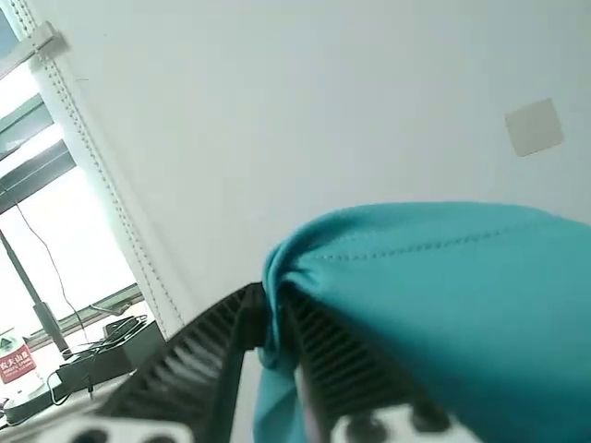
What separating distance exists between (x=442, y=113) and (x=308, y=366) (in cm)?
47.3

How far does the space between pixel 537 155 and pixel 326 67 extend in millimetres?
272

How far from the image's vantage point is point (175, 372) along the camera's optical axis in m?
0.090

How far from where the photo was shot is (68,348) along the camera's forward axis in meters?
0.841

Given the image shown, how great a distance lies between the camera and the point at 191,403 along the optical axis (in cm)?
8.2

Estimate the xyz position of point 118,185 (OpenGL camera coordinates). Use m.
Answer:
(-0.254, 0.054, -0.602)

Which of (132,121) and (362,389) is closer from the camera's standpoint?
(362,389)

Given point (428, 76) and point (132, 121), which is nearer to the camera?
point (428, 76)

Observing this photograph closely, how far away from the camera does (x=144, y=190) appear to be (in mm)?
596

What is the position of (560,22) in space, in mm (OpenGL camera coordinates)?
(294, 222, -460)

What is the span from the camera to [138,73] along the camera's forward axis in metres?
0.567

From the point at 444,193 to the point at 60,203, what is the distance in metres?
0.882

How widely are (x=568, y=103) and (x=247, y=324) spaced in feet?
1.666

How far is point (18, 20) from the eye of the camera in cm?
58.3

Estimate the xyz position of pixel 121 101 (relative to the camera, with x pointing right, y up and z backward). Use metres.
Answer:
(-0.240, 0.167, -0.579)

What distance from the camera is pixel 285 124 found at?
542 mm

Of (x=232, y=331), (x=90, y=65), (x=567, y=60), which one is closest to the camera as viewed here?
(x=232, y=331)

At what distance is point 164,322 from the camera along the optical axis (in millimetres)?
629

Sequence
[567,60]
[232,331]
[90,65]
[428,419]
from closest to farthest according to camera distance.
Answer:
[428,419] < [232,331] < [567,60] < [90,65]

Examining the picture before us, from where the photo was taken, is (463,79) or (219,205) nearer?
(463,79)

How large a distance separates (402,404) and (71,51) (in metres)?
0.658

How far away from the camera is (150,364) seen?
0.092 metres

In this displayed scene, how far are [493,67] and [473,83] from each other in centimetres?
2.7
